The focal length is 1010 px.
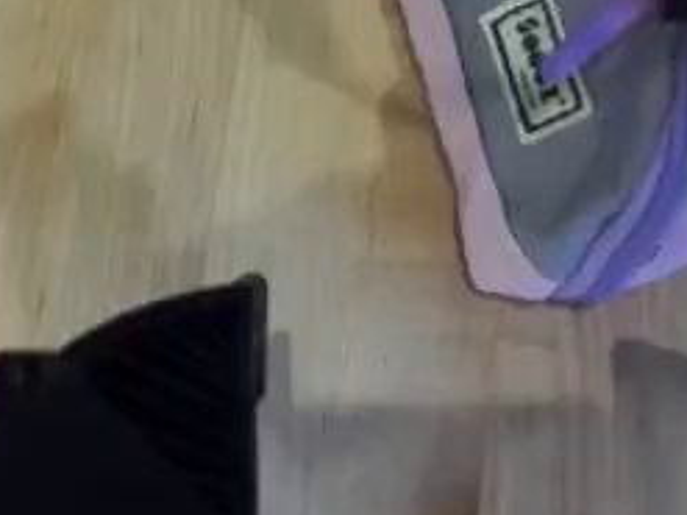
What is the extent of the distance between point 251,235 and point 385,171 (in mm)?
47

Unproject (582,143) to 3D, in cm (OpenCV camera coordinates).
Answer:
(5.9, -2.9, 25.9)

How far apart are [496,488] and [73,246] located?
0.499 feet

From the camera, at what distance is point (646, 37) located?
24.4cm

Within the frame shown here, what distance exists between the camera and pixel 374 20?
337 mm

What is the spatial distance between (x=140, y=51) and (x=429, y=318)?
0.435 feet

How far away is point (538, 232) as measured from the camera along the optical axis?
0.274m

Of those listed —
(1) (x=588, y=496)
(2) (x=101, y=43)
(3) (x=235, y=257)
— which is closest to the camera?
(1) (x=588, y=496)

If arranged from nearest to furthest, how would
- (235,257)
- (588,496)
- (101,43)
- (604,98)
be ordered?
1. (604,98)
2. (588,496)
3. (235,257)
4. (101,43)

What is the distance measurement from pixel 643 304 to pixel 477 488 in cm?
7.4

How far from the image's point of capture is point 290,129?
1.081 feet

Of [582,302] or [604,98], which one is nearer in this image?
[604,98]

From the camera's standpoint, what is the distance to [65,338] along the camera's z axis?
31.7 cm

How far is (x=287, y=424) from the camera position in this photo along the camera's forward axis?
1.005 ft

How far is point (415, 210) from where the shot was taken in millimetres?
320

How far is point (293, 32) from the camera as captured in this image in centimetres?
33.7

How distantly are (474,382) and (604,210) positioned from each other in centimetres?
7.5

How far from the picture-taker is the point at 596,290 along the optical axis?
0.287m

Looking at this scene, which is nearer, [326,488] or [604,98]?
[604,98]

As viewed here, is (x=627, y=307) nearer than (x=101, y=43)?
Yes

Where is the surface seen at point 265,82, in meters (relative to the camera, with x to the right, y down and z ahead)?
(-0.026, -0.058, 0.334)

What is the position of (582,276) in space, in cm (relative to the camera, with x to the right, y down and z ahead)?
(6.4, 0.5, 27.8)
